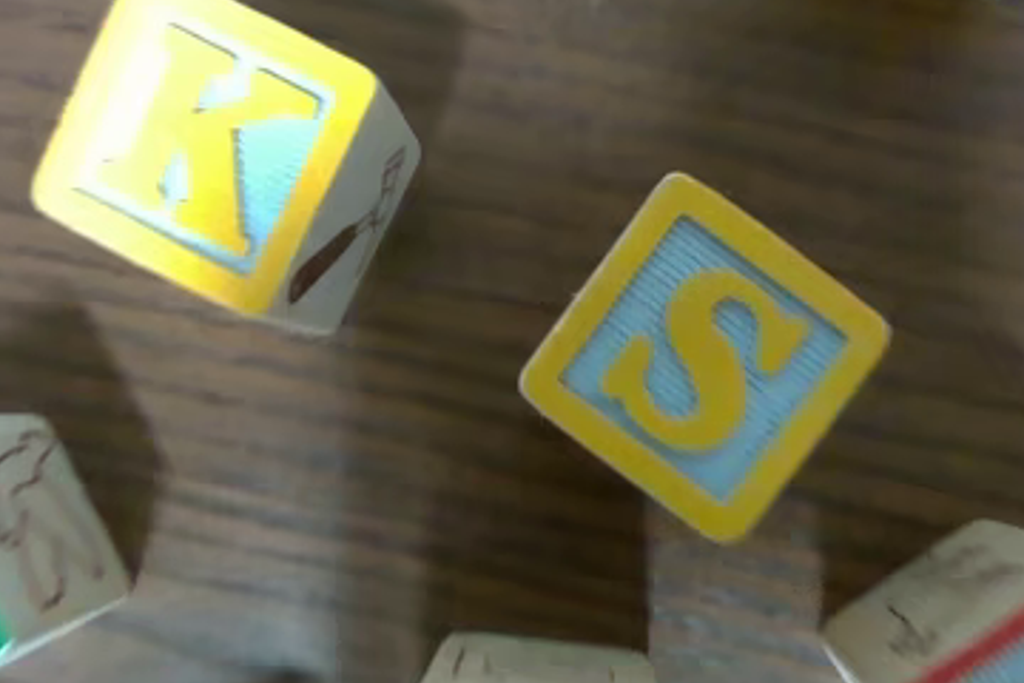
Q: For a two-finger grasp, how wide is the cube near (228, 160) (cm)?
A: The cube near (228, 160) measures 3.8 centimeters across.
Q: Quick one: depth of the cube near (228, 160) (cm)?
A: Seen from the camera, the cube near (228, 160) lies at a depth of 10.0 centimeters.
